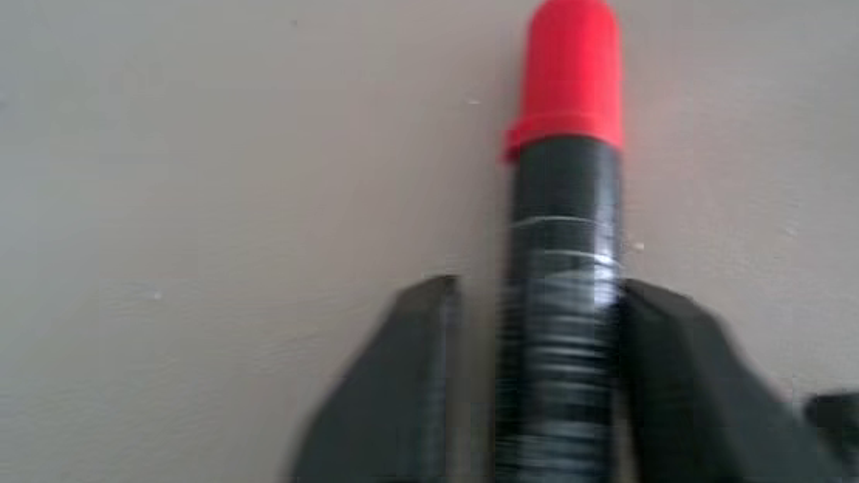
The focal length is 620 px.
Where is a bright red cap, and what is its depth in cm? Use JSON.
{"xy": [573, 92], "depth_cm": 9.6}
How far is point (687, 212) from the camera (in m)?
0.105
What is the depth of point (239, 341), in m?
0.100
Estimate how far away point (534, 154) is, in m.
0.094
